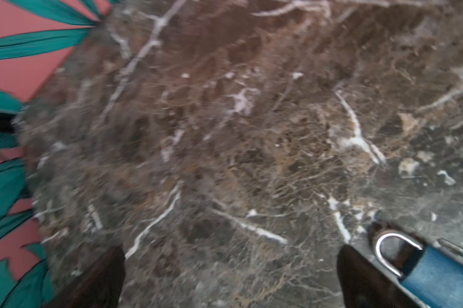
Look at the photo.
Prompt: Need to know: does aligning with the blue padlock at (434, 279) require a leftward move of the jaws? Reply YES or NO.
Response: NO

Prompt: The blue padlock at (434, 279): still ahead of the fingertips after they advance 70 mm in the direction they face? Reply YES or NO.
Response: NO

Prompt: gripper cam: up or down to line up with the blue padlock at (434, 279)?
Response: Down

